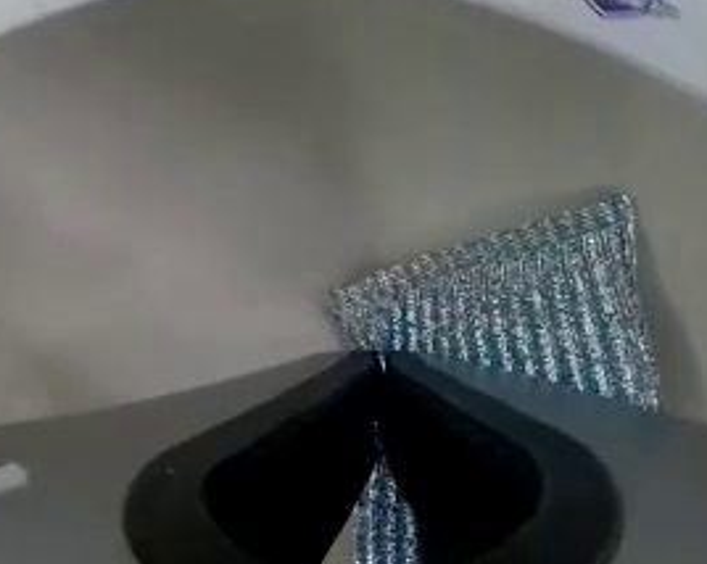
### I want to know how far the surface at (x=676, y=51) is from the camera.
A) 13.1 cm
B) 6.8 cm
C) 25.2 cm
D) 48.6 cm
B

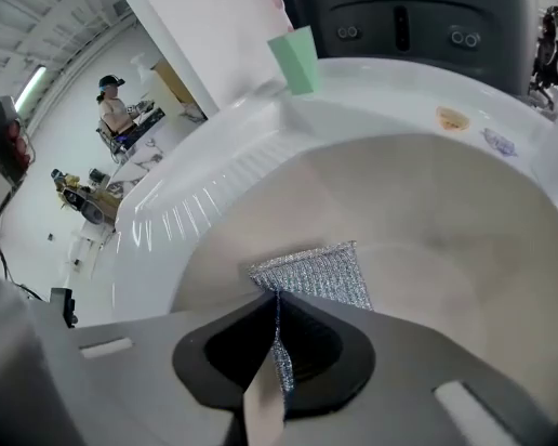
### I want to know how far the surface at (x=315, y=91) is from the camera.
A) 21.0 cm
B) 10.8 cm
A

